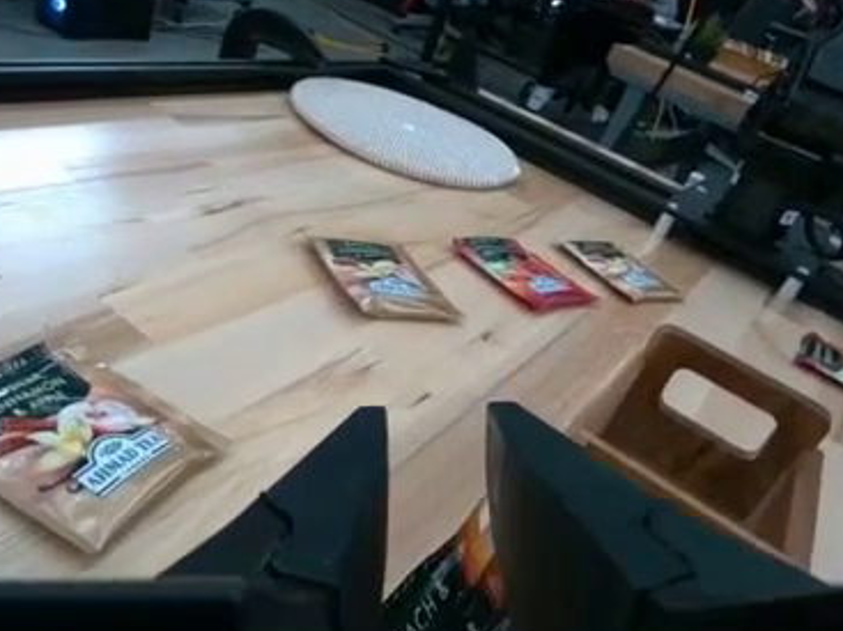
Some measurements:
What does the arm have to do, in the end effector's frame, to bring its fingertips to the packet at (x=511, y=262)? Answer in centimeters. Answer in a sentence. You'd move 7.2 cm right, 7.1 cm down and 34.1 cm forward.
